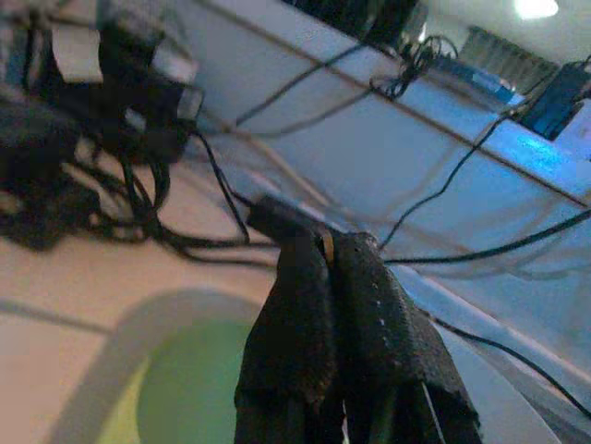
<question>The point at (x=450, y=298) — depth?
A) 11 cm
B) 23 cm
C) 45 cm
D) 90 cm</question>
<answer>C) 45 cm</answer>
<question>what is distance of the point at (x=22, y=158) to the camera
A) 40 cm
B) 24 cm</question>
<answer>B) 24 cm</answer>
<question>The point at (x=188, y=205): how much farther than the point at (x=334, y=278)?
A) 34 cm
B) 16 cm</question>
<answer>A) 34 cm</answer>
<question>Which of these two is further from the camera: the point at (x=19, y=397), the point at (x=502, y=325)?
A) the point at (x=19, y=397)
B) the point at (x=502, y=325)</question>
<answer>B) the point at (x=502, y=325)</answer>
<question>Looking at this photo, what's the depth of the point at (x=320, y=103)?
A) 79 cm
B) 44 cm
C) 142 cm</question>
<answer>B) 44 cm</answer>
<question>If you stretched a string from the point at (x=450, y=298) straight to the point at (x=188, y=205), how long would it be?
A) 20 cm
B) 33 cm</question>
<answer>B) 33 cm</answer>
